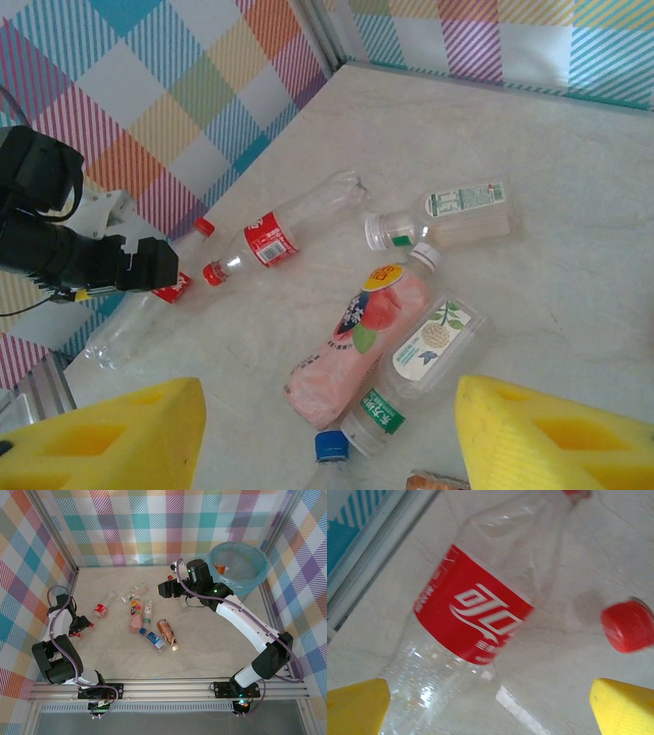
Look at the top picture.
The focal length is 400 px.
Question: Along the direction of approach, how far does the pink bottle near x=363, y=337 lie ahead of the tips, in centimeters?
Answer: 22.8 centimeters forward.

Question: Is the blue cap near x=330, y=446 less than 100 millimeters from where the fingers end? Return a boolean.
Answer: false

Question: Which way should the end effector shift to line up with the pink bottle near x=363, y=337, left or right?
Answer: Easy: right.

